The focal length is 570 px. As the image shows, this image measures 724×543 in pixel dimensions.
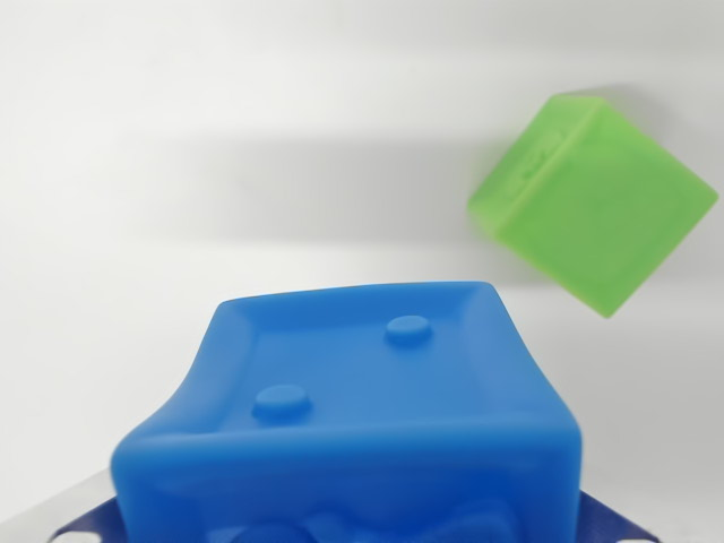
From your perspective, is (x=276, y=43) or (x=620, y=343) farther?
(x=620, y=343)

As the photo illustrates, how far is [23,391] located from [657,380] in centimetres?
29.3

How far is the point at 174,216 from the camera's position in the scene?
9.61 inches

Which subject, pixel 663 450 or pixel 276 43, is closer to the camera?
pixel 276 43

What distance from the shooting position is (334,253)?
0.248m

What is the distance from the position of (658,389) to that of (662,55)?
14.6 centimetres

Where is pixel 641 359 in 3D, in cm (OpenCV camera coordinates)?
(12.3, 3.9, 26.2)

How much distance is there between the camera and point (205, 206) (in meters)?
0.243

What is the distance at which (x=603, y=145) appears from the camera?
18.5 centimetres

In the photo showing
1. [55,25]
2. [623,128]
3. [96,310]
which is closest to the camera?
[623,128]

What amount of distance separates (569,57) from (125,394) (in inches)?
9.52

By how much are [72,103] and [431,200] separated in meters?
0.150

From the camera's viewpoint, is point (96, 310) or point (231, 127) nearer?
point (231, 127)

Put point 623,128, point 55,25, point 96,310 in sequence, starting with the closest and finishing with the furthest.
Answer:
point 623,128
point 55,25
point 96,310

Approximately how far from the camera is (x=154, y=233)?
0.808ft

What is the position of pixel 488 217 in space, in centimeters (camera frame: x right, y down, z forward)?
(4.3, -2.0, 20.7)

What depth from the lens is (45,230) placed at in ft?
0.808

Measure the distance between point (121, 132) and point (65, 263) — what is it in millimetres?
63

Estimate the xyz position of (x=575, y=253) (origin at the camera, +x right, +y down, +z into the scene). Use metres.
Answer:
(0.070, -0.007, 0.195)

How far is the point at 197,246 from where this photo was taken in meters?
0.248

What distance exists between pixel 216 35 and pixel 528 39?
0.121 m

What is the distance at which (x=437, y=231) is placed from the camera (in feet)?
0.804

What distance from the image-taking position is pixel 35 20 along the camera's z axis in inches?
8.75
